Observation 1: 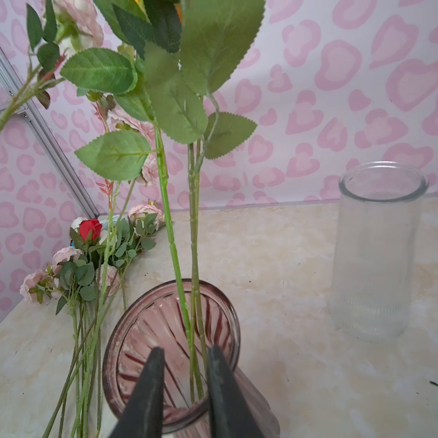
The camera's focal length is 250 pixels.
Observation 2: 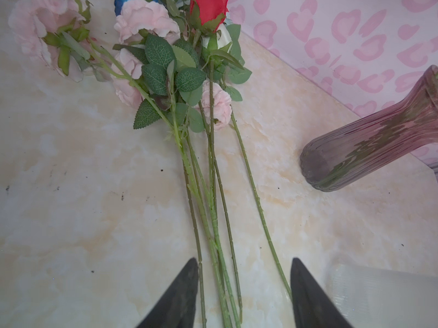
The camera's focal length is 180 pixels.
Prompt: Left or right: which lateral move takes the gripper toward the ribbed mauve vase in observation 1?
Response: Left

